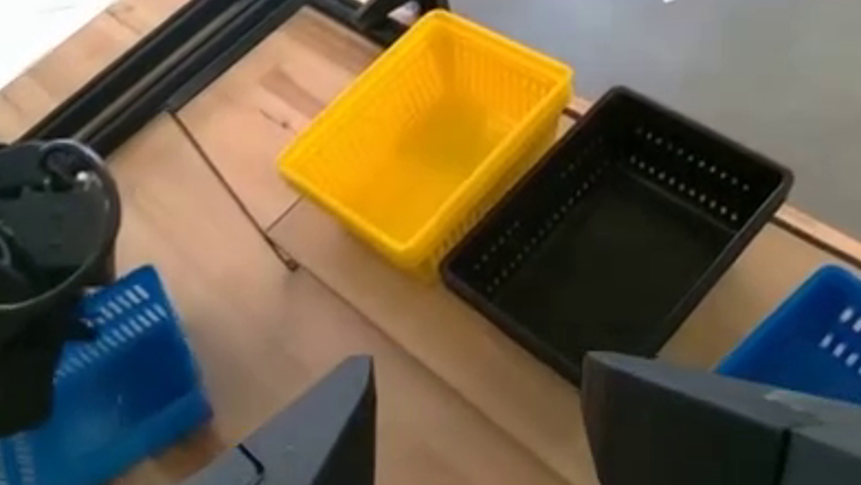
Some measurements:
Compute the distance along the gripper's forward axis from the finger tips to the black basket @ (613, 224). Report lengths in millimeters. 341 millimeters.
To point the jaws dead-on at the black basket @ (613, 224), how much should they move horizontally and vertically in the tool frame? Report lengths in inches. 4.4 inches to the right and 3.3 inches down.
